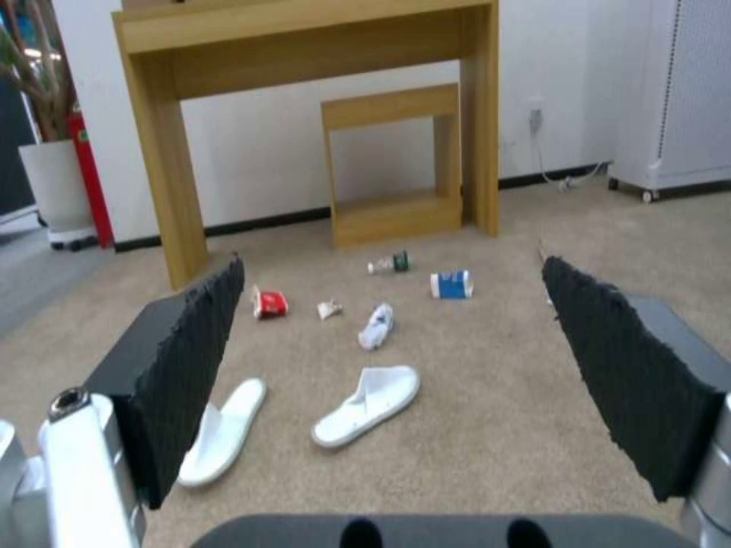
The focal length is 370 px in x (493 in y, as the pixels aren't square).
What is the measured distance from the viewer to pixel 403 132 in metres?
1.99

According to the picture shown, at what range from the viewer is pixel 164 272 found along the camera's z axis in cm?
166.7

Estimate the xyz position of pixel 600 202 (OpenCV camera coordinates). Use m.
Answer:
(1.117, -0.255, 1.723)

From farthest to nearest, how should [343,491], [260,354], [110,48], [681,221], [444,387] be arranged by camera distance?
[110,48] → [681,221] → [260,354] → [444,387] → [343,491]

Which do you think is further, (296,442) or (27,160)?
(27,160)

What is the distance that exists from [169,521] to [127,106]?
1785mm

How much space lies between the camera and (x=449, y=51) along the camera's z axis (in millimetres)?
1661

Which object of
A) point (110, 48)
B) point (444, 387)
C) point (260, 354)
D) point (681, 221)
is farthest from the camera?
point (110, 48)

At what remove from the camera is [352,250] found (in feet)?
5.22

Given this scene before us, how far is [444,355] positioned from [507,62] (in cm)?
158.2

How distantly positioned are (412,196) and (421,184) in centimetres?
22.9

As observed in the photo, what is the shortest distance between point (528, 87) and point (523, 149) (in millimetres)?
250

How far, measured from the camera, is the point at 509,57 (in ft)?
6.44

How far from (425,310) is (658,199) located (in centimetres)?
133.8

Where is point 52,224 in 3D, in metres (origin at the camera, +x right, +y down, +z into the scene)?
(-1.847, -0.218, 2.127)

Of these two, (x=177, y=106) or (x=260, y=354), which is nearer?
(x=260, y=354)

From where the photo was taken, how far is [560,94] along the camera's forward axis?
2018 mm

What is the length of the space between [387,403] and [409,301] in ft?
1.41

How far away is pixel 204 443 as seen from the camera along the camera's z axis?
70.3 centimetres

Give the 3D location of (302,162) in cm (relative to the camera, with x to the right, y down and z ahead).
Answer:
(-34.8, -45.9, 199.9)

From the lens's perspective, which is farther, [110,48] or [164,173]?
[110,48]

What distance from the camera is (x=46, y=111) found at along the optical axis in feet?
6.90

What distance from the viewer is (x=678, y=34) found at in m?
1.45
